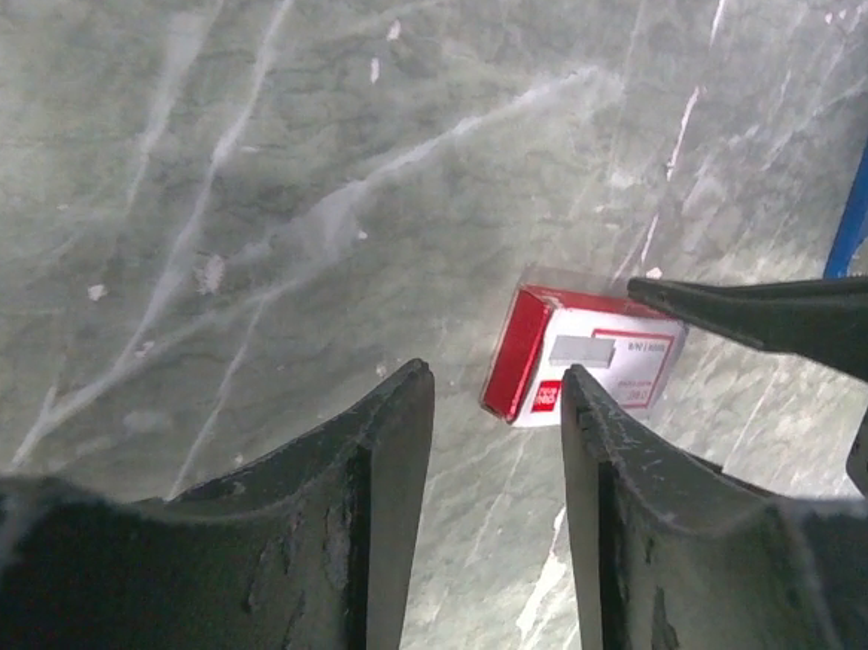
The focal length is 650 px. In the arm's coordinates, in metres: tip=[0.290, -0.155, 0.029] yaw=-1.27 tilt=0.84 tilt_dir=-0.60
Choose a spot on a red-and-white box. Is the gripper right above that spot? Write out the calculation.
Red-and-white box: pixel (594, 330)
Where the gripper would land: (430, 332)
Offset right in the image: about 0.046 m
Offset up in the image: about -0.008 m
Image right, in the arm's axes = (cos(yaw), sin(yaw)) = (cos(-1.27), sin(-1.27)) = (0.296, -0.955)
Image up, in the arm's axes = (-sin(yaw), cos(yaw)) = (0.955, 0.296)
Move = offset right * image right + offset up * image up = 0.046 * (0.296, -0.955) + (-0.008) * (0.955, 0.296) = (0.006, -0.046) m
New position = tip + move = (0.290, -0.155) + (0.006, -0.046) = (0.296, -0.201) m
Length of the move = sqrt(0.006^2 + (-0.046)^2) = 0.046 m
Lined up (within 0.02 m)? 0.046 >= 0.02, so no
